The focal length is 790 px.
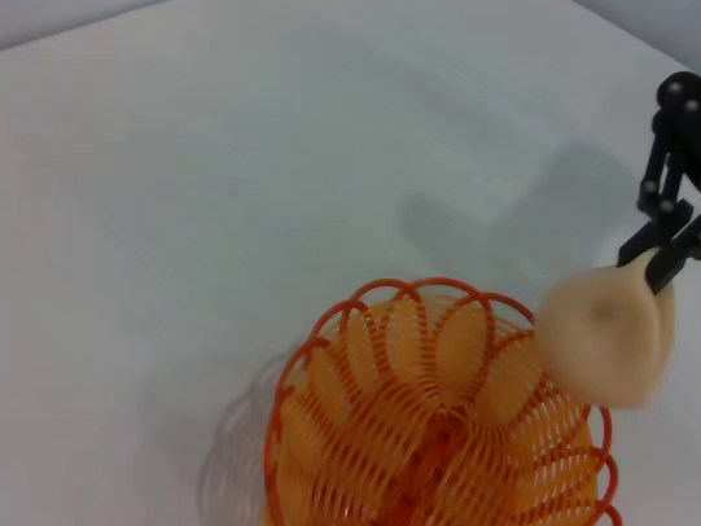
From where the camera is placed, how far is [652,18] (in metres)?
0.810

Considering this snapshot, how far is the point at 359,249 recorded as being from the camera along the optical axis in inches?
17.09

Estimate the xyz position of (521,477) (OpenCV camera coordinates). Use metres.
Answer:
(0.072, 0.091, 0.336)

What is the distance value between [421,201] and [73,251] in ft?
0.709

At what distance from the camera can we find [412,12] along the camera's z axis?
26.59 inches

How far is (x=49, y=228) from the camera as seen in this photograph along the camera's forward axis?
364 millimetres

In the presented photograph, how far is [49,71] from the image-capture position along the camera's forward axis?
444mm

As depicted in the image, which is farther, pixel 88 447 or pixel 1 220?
pixel 1 220

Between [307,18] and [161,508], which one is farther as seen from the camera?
[307,18]

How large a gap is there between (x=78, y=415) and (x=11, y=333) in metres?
0.046

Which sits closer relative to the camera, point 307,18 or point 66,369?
point 66,369

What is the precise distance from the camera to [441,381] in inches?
14.22

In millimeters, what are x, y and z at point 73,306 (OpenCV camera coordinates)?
(-119, 19, 339)

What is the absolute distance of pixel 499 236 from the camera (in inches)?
19.35

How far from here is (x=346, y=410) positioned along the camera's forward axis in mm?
333

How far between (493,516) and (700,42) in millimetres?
639

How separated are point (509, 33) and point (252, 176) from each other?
14.62 inches
